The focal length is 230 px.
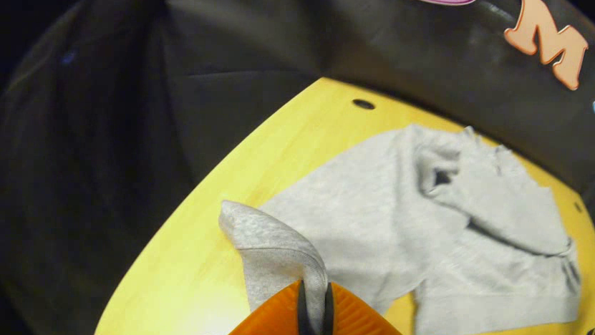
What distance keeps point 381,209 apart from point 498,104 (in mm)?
515

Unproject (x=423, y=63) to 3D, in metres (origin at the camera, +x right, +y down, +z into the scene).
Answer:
(0.287, -0.296, 0.436)

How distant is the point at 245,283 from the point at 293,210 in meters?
0.10

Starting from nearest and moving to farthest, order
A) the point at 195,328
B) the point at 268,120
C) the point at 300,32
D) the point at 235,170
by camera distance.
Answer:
the point at 195,328 → the point at 235,170 → the point at 268,120 → the point at 300,32

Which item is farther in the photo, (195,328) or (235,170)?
(235,170)

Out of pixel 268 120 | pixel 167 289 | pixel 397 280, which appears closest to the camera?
pixel 167 289

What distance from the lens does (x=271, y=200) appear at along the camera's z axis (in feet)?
0.80

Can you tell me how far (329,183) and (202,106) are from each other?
1.490ft

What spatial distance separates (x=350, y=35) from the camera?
0.46 m

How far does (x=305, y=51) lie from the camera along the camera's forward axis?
1.675ft

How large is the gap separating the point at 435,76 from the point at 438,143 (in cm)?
25.9

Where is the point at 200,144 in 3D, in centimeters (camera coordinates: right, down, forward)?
(-28.4, -8.3, 62.6)

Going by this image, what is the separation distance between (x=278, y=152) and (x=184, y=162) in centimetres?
46.4

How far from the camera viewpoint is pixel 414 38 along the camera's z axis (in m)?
0.40

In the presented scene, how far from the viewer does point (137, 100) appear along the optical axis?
1.356 feet

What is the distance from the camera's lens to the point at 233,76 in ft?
1.70

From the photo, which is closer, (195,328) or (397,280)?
(195,328)

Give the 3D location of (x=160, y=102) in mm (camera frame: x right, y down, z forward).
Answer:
(-349, -195, 486)

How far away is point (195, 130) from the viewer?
595mm

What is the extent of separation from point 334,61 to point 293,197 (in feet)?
1.50

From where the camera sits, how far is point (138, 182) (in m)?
0.48

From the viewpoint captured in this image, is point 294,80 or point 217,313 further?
point 294,80

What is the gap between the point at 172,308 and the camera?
0.462 ft
